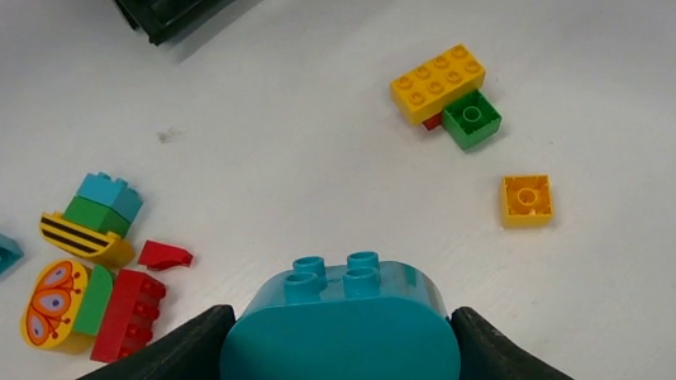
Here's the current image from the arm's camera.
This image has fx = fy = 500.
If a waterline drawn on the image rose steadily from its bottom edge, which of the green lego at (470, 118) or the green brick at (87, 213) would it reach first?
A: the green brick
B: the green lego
A: the green brick
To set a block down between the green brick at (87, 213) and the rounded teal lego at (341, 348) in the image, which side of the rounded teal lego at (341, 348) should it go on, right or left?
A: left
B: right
A: left
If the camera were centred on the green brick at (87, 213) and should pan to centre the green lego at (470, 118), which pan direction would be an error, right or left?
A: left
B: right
A: left
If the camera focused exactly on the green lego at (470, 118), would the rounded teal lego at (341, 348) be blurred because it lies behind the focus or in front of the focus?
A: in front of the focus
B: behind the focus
A: in front of the focus
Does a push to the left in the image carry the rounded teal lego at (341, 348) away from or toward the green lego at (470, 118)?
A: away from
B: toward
A: away from
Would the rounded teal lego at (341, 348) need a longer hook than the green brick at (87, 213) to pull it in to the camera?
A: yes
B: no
B: no
